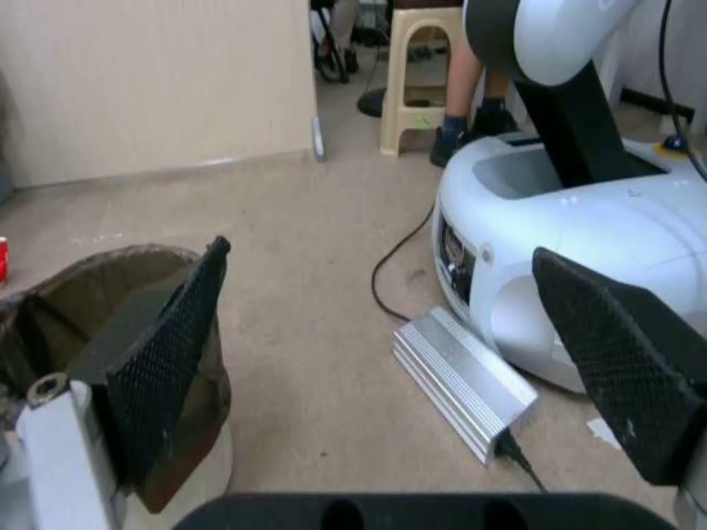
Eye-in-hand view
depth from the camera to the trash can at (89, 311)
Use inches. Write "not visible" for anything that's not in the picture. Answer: It's 20.3 in away.
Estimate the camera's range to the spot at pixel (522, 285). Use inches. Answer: Around 23.6 in.
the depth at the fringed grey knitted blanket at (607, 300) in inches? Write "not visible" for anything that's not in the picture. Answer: not visible
